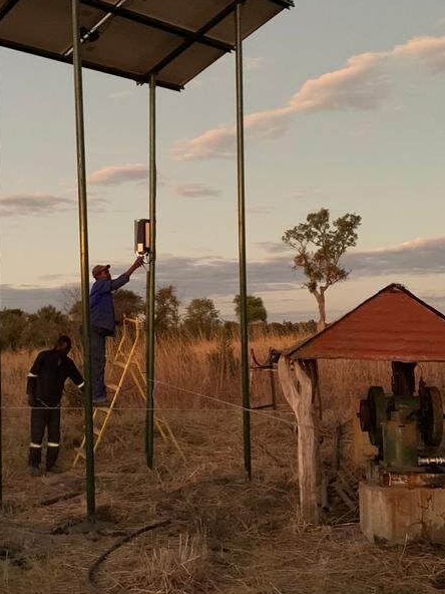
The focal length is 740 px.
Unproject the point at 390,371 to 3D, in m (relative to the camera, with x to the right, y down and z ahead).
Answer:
(3.36, 1.51, 15.28)

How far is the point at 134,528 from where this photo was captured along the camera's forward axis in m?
6.98

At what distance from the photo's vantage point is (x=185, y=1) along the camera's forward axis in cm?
854

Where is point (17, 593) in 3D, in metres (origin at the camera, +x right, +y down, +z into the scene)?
(-1.44, 2.09, 5.12)

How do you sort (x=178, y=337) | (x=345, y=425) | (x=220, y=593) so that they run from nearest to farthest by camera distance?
1. (x=220, y=593)
2. (x=345, y=425)
3. (x=178, y=337)

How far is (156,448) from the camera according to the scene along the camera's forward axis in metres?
10.7

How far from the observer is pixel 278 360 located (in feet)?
22.4

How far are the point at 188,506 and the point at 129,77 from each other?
5743mm

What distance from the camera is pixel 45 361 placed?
9767 mm

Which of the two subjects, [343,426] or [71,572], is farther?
[343,426]

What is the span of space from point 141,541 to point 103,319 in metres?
4.05

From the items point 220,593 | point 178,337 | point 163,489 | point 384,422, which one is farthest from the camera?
point 178,337

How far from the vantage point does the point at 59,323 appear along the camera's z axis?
94.4 ft

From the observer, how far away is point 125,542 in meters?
6.43

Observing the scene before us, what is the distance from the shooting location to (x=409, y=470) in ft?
19.6

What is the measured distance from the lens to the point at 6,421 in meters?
12.5

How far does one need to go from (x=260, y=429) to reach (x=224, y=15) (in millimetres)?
6206

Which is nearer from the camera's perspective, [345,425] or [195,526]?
[195,526]

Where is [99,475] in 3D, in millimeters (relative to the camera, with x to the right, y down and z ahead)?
(-1549, 2245, 9262)

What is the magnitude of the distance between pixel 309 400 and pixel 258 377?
856 centimetres

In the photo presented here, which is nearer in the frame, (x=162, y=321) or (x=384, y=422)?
(x=384, y=422)

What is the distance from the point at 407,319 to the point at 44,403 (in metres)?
5.30

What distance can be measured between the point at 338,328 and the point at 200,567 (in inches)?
87.0
